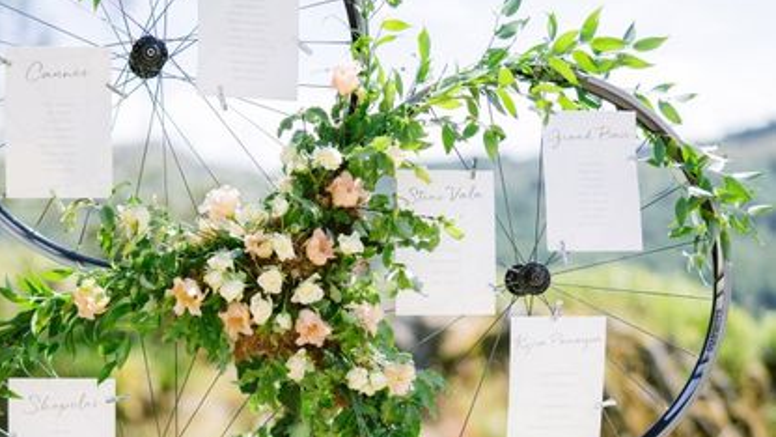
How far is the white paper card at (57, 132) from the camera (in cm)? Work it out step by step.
Endpoints: (57, 47), (58, 200)
Actual size: about 18.8 cm
Size in pixels = sqrt((58 - 57)^2 + (200 - 47)^2) = 153 px
Focal length: about 1360 px
Distance = focal length * actual size / size in pixels = 1360 * 18.8 / 153 = 167.1 cm
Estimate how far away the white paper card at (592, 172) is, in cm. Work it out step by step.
Endpoints: (592, 109), (592, 253)
Actual size: about 18.6 cm
Size in pixels = 253 - 109 = 144 px
Distance = focal length * actual size / size in pixels = 1360 * 18.6 / 144 = 175.7 cm
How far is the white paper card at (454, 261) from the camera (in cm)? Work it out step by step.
Endpoints: (442, 169), (442, 321)
Actual size: about 19.4 cm
Size in pixels = 321 - 169 = 152 px
Distance = focal length * actual size / size in pixels = 1360 * 19.4 / 152 = 173.6 cm
